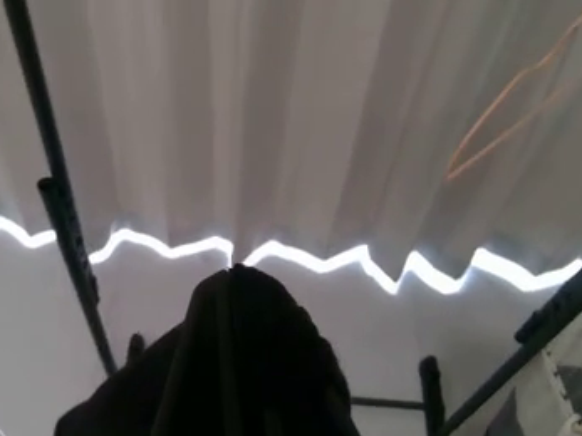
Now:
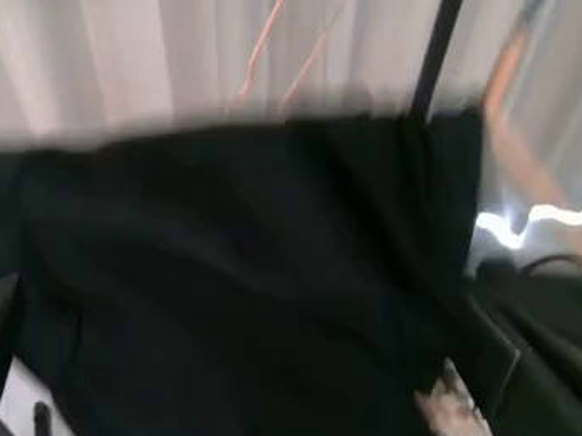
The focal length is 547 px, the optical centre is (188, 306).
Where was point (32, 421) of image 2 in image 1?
[128, 344]
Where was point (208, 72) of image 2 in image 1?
[429, 37]
